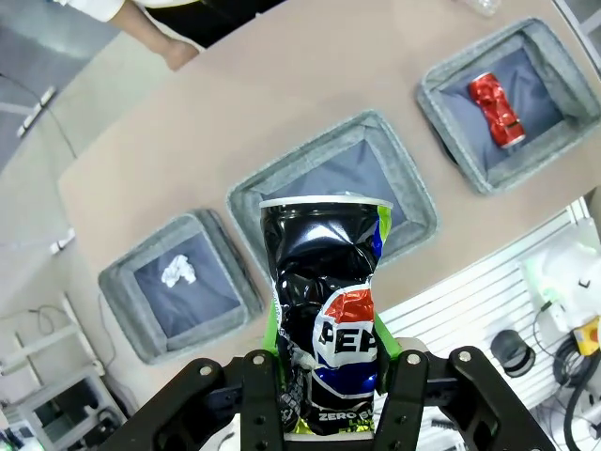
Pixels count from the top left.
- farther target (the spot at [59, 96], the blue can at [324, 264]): the spot at [59, 96]
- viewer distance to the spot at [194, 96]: 60.7 centimetres
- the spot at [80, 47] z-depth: 157.3 centimetres
